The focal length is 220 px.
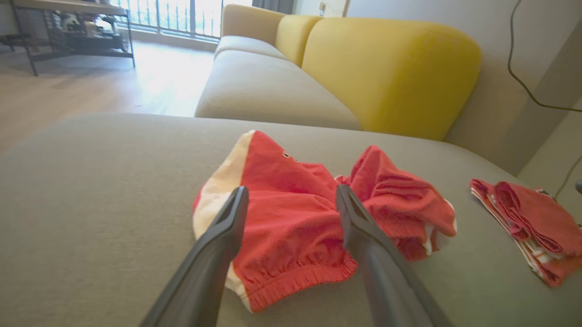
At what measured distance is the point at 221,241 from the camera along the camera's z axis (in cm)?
7.3

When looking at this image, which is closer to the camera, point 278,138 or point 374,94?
point 278,138

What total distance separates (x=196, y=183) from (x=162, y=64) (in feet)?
8.536

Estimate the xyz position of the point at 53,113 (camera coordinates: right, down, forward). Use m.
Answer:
(-1.263, -0.316, 1.110)

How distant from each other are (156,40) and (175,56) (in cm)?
94.6

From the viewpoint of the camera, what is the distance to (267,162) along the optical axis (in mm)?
280

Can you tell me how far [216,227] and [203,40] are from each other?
4.197 m

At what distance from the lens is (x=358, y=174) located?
23.4cm

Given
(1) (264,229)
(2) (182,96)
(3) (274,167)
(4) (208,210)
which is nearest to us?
(1) (264,229)

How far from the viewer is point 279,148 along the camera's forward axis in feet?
0.935

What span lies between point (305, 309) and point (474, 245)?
0.268 m

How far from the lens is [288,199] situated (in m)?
0.225

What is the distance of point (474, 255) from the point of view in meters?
0.288

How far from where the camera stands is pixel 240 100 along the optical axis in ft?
2.278

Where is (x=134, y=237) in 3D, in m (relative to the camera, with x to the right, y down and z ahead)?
(-0.152, 0.062, 0.211)

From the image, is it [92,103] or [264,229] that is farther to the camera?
[92,103]

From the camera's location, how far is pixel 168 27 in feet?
10.925

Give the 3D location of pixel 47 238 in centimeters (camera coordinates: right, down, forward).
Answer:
(-22.6, 6.0, 19.2)

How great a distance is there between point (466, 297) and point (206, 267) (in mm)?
312

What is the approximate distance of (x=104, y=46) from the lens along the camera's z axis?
2.151 metres

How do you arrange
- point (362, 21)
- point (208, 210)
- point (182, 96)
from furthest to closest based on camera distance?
1. point (182, 96)
2. point (362, 21)
3. point (208, 210)

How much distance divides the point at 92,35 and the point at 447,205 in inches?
125.77

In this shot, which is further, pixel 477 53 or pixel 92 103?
pixel 92 103
